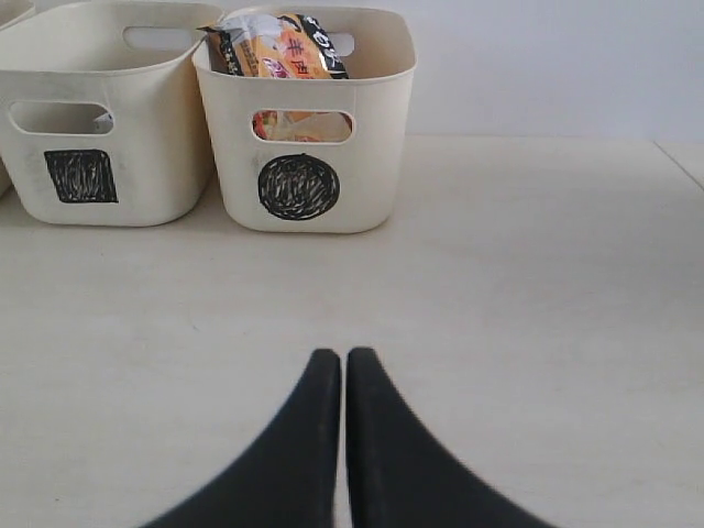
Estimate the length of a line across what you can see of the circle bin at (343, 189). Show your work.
Real span ≈ 16.0 cm
Edges: (208, 119), (406, 119)
Span in pixels = 406 − 208 = 198 px
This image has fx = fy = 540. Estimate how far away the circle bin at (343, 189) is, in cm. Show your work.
Depth = focal length × real span / span in pixels = 540 × 16.0 / 198 = 43.6 cm
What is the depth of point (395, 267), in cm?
45.2
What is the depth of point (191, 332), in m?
0.385
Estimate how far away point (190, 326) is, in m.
0.390
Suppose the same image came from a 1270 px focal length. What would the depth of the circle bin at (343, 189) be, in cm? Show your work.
Depth = focal length × real span / span in pixels = 1270 × 16.0 / 198 = 102.6 cm
